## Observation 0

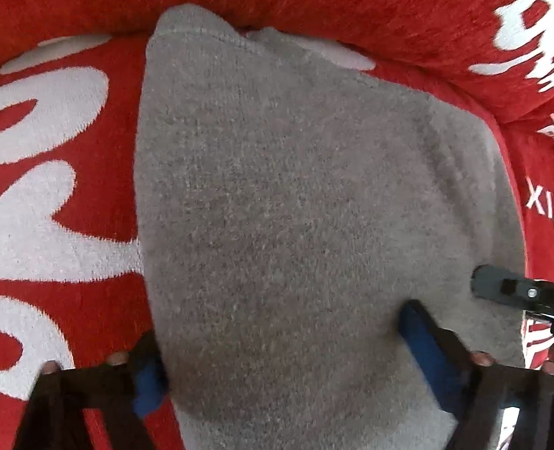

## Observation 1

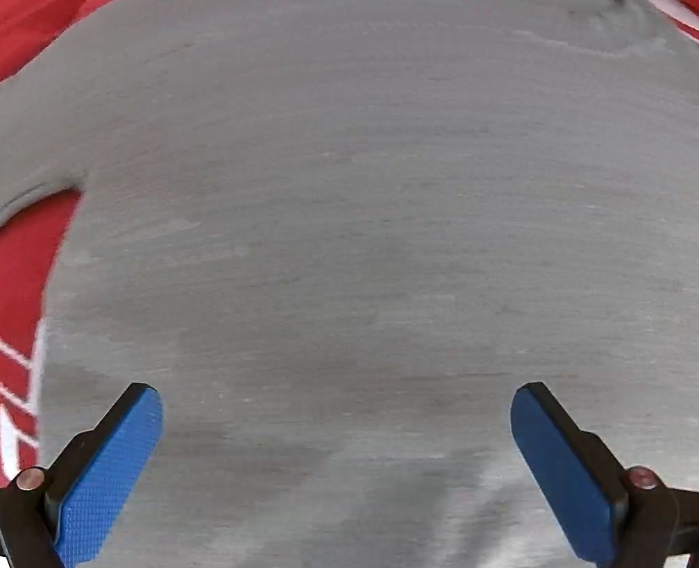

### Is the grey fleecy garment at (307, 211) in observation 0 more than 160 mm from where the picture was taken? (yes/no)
No

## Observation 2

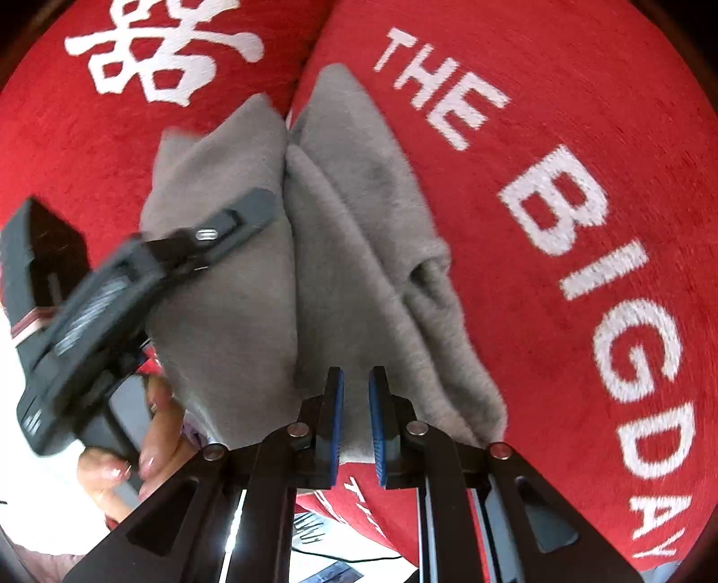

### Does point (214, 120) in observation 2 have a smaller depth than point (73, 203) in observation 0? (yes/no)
No

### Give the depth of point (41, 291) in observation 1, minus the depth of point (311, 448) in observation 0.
92 mm

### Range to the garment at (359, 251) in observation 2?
Approximately 124 mm

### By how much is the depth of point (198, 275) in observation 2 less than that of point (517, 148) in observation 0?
178 mm

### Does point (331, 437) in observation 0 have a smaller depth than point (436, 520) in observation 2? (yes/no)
No

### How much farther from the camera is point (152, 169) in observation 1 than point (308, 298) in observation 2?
34 mm

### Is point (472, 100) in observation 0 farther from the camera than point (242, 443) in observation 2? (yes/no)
Yes

